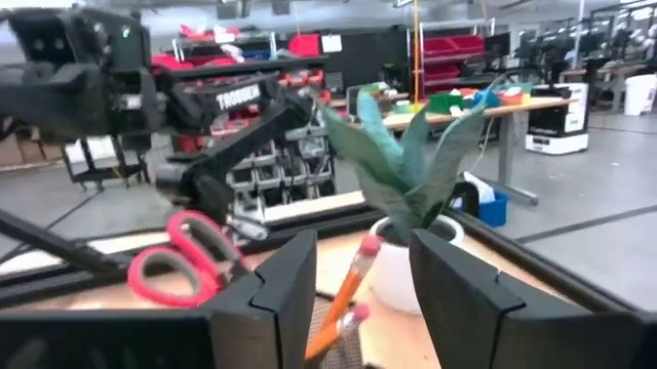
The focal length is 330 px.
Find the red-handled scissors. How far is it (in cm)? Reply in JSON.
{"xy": [195, 232], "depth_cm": 25.4}
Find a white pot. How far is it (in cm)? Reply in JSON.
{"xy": [393, 288], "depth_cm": 34.1}
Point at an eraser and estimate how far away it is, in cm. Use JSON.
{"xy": [361, 311], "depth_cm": 15.0}
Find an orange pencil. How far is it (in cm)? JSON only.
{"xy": [341, 302], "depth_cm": 18.3}
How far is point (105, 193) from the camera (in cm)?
391.0
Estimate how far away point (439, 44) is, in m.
4.244
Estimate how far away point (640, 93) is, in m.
4.519
